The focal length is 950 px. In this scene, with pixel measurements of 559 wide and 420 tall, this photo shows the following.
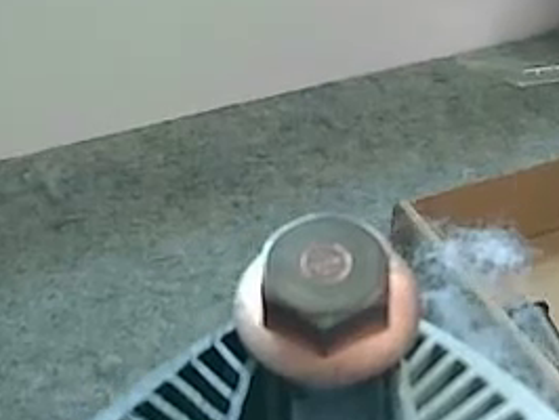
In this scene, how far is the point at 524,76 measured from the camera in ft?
2.01

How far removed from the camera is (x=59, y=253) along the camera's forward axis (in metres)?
0.47

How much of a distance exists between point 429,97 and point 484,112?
0.04 meters

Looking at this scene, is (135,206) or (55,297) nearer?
(55,297)

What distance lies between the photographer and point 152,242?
1.557ft

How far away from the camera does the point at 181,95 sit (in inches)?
22.02

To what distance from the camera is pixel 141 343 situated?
42.1 cm

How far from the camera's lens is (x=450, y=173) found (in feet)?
1.72

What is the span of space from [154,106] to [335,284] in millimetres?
455

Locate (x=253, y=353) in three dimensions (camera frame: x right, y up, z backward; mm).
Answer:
(-3, -18, -119)

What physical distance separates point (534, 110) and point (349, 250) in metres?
0.49

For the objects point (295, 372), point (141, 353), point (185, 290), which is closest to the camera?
point (295, 372)

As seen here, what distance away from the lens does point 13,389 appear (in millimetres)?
400

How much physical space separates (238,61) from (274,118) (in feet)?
0.13

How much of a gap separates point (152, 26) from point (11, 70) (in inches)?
3.06

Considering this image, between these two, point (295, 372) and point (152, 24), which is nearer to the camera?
point (295, 372)

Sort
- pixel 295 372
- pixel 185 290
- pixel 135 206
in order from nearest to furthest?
pixel 295 372
pixel 185 290
pixel 135 206

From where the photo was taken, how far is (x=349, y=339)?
11.2 centimetres

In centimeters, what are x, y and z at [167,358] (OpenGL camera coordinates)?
(-4.8, -6.4, -41.4)

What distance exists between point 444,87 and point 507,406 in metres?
0.52

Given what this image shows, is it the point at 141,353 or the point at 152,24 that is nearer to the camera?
the point at 141,353

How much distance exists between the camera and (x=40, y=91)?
0.52 m

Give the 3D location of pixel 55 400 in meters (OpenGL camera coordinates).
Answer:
(-0.090, -0.077, -0.396)
